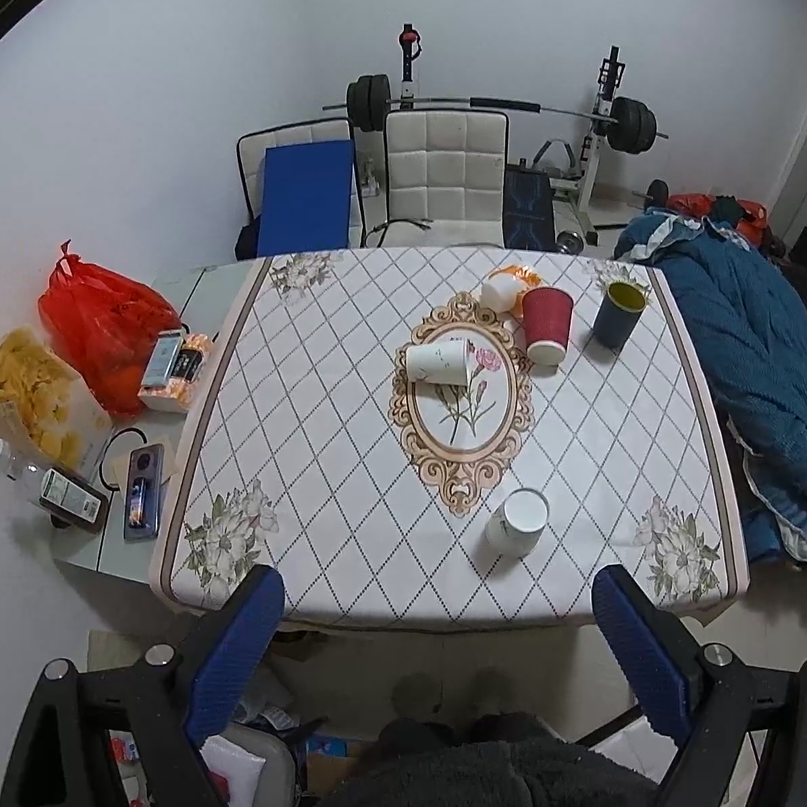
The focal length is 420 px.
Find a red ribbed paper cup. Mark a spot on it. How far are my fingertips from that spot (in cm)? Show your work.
Where the fingertips would meet: at (436, 557), depth ≈ 13.1 cm
Red ribbed paper cup: at (546, 323), depth ≈ 62.6 cm
Forward = object depth - fingertip depth = 62.6 - 13.1 = 49.5 cm
Right of the fingertips ≈ 17.4 cm
Down from the fingertips ≈ -23.4 cm
Total distance = √(forward² + right² + down²) = √(49.5² + 17.4² + (-23.4)²) = 57.5 cm
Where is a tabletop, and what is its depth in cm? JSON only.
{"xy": [332, 533], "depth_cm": 54.1}
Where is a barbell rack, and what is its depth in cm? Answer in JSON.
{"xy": [506, 105], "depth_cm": 152.7}
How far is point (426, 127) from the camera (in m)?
1.076
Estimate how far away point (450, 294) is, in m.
0.742
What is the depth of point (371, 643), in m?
1.156
